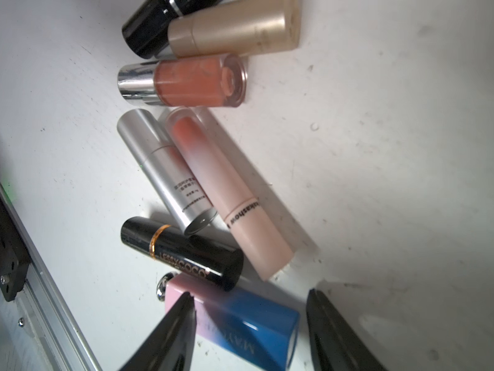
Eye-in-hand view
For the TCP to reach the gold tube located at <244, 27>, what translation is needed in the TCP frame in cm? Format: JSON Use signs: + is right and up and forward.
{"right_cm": -0.3, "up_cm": 10.4, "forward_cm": 4.5}
